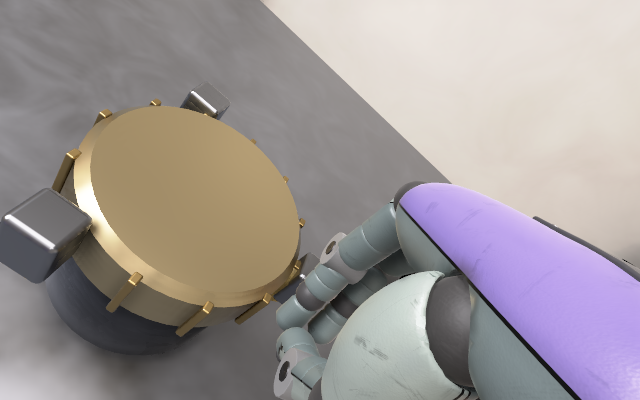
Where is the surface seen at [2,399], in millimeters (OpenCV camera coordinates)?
(-147, 92, 182)

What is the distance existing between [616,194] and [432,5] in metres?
0.930

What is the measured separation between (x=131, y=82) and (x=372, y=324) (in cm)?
34.3

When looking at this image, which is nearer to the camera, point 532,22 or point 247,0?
point 247,0

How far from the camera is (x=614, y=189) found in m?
1.387

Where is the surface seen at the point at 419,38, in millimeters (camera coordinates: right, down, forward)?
(320, -519, 1267)

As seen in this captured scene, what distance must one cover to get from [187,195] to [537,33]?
1.317m

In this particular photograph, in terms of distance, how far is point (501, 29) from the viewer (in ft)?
3.930

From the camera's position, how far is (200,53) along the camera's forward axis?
44.3 cm

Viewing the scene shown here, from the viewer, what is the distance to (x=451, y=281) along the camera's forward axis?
8.3 cm

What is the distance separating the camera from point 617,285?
6.2 centimetres

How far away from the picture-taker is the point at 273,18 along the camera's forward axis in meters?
0.630

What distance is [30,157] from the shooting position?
0.832ft

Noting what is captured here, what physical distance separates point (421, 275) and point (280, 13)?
140.6 centimetres

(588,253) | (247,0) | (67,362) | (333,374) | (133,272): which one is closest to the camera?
(588,253)

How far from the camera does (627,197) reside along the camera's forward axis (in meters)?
1.392

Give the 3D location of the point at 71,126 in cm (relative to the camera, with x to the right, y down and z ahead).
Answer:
(-18.0, -5.3, 28.5)

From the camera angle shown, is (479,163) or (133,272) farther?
(479,163)

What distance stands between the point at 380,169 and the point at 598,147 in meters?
1.136

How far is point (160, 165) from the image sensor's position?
0.637ft

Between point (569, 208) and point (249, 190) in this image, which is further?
point (569, 208)

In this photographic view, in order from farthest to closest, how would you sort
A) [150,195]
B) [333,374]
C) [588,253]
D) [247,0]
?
[247,0] > [150,195] > [333,374] > [588,253]

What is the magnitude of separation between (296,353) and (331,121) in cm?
45.4
